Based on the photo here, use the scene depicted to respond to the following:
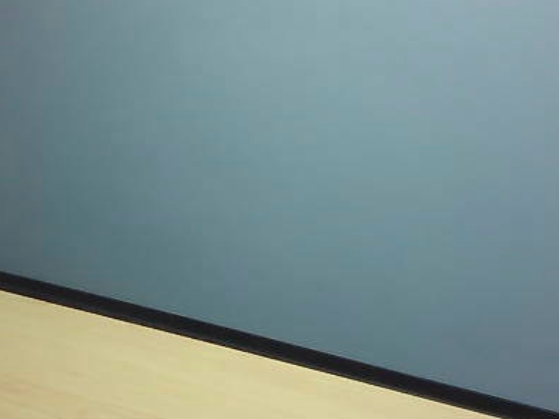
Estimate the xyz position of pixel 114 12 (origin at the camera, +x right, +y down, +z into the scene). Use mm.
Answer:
(-468, -560, 1841)

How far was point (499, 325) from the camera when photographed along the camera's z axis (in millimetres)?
1706

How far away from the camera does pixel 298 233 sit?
1.828 meters

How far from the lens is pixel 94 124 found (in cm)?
199.8

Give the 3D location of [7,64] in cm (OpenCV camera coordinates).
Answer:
(-86.9, -46.3, 206.3)

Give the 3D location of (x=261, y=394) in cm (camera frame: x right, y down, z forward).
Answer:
(-2.1, 21.7, 75.9)

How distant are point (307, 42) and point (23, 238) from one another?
131.1cm

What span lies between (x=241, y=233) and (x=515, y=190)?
757 millimetres

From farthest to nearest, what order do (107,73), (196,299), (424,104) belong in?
(196,299) > (107,73) > (424,104)

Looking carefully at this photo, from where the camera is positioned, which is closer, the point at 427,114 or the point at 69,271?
the point at 427,114

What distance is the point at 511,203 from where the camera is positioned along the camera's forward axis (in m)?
1.597

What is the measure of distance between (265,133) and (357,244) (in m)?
0.393

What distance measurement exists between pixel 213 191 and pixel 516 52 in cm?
88.8

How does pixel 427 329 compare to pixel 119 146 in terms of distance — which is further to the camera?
pixel 119 146

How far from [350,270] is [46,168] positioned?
1079mm

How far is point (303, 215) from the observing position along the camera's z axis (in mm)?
1806

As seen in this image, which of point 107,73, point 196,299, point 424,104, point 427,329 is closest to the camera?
point 424,104

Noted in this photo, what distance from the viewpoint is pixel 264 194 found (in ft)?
6.019

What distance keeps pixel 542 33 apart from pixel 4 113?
5.371 feet

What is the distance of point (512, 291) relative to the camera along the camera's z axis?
5.466 feet

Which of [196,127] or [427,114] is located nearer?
[427,114]

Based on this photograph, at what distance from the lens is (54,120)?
81.13 inches

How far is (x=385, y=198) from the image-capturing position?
170.4cm
